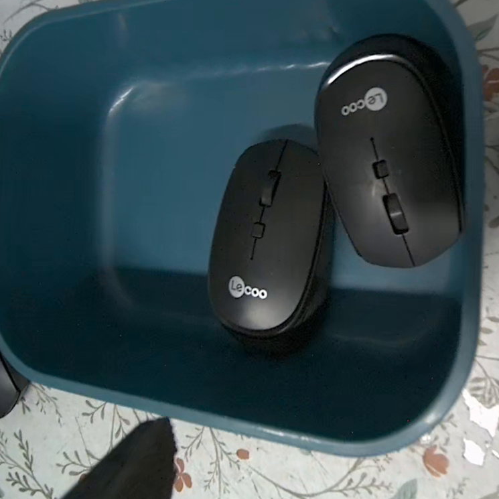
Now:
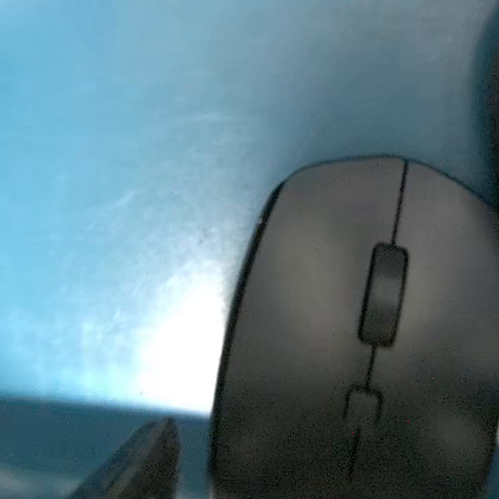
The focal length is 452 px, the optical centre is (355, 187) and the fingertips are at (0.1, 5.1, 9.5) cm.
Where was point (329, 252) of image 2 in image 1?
[253, 175]
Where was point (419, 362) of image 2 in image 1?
[280, 213]
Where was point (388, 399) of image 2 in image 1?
[267, 227]
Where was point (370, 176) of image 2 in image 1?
[272, 146]
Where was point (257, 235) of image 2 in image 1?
[233, 173]
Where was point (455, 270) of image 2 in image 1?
[298, 179]
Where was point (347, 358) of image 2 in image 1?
[254, 212]
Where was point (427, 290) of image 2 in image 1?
[286, 186]
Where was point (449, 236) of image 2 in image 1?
[298, 167]
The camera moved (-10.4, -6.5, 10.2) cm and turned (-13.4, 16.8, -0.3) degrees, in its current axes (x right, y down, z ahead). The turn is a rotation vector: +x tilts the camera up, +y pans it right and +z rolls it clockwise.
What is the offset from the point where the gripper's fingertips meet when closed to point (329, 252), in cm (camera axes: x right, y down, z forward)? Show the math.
In image 1: (253, 175)
Lens distortion: small
With the camera's turn undone = (253, 175) rotated by (13.4, -16.8, 0.3) degrees = (92, 56)
Shift in x = 92 - 329 = -237 px
Pixels from centre = 92 - 355 = -263 px
Depth = (focal length * move right - pixels from centre * move ahead) / shift = (452 * (-10.4) - (-263) * 10.2) / (-237) = (-4700.8 - (-2682.6)) / (-237) = -2018.2 / (-237) = 8.5 cm
Right of the camera = (x - centre x) * depth / focal length = (329 - 355) * 8.5 / 452 = -0.5 cm
Down from the camera = (y - centre y) * depth / focal length = (252 - 187) * 8.5 / 452 = 1.2 cm
Offset = (right, down, depth) - fingertips = (-0.5, 1.2, 8.5) - (0.1, 5.1, 9.5) = (-0.6, -3.9, -1.0) cm
If I closed now, would that point be between the fingertips? no
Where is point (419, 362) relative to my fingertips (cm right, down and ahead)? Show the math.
In image 1: (280, 213)
Lens distortion: small
With the camera's turn undone = (280, 213) rotated by (13.4, -16.8, 0.3) degrees = (130, 102)
Shift in x = 130 - 419 = -289 px
Pixels from centre = 130 - 355 = -225 px
Depth = (focal length * move right - pixels from centre * move ahead) / shift = (452 * (-10.4) - (-225) * 10.2) / (-289) = (-4700.8 - (-2295)) / (-289) = -2405.8 / (-289) = 8.3 cm
Right of the camera: about 1.2 cm
Down from the camera: about 3.0 cm
Offset = (right, down, depth) - fingertips = (1.2, 3.0, 8.3) - (0.1, 5.1, 9.5) = (1.1, -2.1, -1.2) cm
If I closed now, would that point be between the fingertips? no
